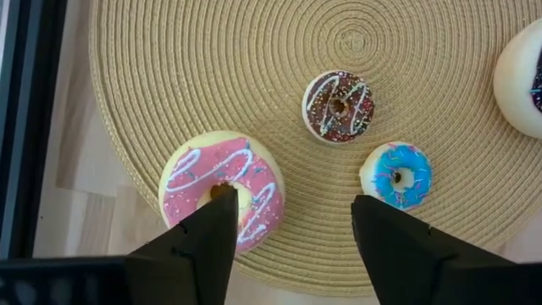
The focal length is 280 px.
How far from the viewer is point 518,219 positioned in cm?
20.7

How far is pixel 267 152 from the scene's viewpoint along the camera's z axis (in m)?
0.178

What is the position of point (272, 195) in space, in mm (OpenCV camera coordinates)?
(-1, 25, 172)

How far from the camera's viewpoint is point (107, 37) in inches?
7.51

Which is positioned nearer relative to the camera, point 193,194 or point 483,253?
point 483,253

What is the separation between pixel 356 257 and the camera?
207 millimetres

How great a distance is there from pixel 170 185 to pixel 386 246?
0.438ft

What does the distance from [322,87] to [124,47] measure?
14.1 centimetres

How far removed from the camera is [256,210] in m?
0.172

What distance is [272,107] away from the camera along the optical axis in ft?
0.649

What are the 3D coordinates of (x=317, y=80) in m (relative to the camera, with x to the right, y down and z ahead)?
(0.029, -0.050, 0.183)

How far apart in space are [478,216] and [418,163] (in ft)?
0.240

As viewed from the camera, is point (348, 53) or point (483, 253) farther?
point (348, 53)

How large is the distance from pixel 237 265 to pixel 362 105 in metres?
0.146

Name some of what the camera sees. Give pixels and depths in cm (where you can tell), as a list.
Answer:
- small brown donut (338, 107): 18.1 cm
- pink donut (222, 188)

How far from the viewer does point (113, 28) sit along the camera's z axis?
0.190 metres

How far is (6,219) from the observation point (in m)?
0.188
